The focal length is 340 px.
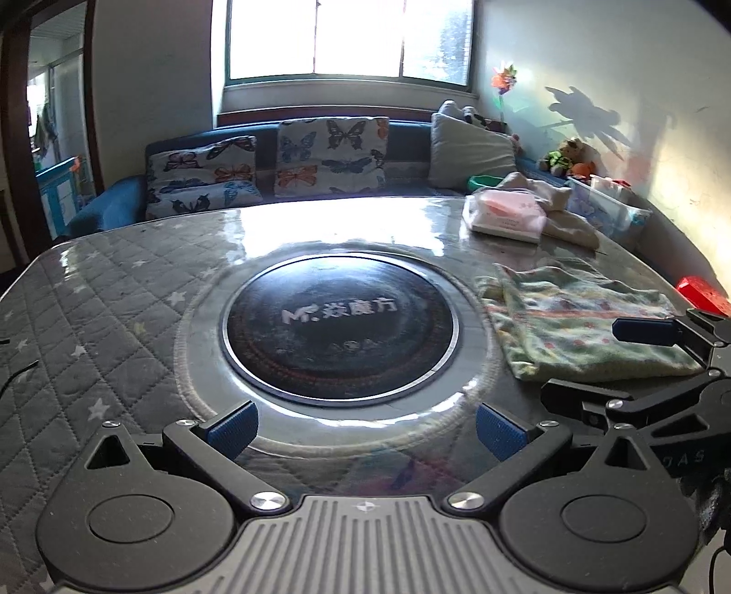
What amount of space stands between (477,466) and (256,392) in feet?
0.572

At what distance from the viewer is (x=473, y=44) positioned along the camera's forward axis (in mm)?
2180

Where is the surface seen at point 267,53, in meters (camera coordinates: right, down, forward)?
(-0.770, -2.072, 1.939)

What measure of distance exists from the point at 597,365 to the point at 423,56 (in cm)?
304.7

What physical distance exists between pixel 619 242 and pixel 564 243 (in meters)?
1.193

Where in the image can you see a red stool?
(701, 295)

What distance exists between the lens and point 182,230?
501mm

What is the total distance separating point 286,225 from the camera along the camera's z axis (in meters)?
0.512

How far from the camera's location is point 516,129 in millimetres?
2091

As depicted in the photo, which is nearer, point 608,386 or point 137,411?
point 137,411

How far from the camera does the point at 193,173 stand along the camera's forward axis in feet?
4.887

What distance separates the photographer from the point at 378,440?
0.225 metres

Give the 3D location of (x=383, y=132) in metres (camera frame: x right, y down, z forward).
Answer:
(0.087, -1.071, 1.717)

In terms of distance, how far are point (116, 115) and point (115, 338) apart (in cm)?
201.8

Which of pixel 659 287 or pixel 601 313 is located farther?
pixel 659 287

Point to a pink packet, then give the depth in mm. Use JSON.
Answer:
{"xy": [505, 215], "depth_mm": 499}

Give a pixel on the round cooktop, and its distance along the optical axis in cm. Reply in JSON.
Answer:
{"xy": [341, 329], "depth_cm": 32.2}

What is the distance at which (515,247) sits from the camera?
0.489m

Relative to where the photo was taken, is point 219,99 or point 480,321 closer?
point 480,321

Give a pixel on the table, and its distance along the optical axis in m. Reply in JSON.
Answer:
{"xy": [114, 297], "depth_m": 0.340}

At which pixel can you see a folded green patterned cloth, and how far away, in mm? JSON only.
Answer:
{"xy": [580, 329], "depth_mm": 300}

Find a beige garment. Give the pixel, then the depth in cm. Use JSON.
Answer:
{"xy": [558, 210], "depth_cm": 58.3}

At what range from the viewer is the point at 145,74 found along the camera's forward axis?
123.8cm
